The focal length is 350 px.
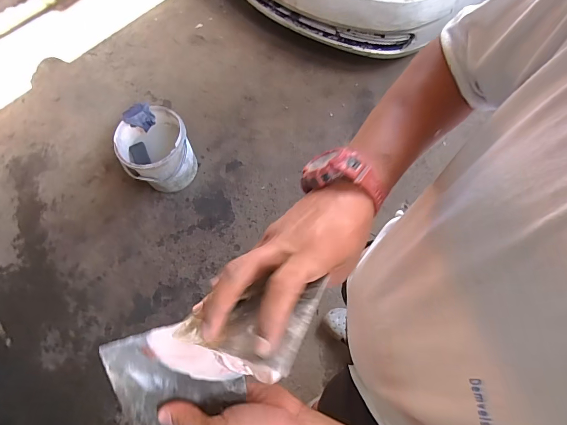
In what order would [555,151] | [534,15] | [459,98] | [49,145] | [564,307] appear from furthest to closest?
[49,145] > [459,98] > [534,15] > [555,151] > [564,307]

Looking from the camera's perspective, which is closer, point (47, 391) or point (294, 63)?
point (47, 391)

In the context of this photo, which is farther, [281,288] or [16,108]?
[16,108]

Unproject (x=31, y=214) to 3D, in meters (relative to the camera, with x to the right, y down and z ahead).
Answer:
(-1.215, 0.009, 1.621)

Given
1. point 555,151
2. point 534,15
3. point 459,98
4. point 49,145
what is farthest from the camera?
point 49,145

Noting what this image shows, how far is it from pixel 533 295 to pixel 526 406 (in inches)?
2.54

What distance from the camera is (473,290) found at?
0.27 meters

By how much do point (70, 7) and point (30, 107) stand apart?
84.5cm

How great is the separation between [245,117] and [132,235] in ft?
2.64

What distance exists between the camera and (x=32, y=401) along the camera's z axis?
4.424 ft

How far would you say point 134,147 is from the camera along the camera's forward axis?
1527 mm

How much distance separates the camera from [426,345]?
32.6 centimetres

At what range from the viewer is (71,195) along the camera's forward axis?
166.2cm

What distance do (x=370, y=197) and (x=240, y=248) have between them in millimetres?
1255

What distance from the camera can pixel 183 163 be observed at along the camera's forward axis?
1.51 metres

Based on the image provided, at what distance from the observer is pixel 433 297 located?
0.32m

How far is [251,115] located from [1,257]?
1.35m

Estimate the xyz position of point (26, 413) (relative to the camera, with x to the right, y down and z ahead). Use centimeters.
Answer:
(-98.4, 76.2, 133.8)

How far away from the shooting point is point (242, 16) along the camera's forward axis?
202.5 cm

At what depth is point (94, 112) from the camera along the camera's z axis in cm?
192.4

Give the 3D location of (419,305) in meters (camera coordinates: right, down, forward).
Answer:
(0.123, 0.084, 0.337)

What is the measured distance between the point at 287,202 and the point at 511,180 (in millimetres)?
1367
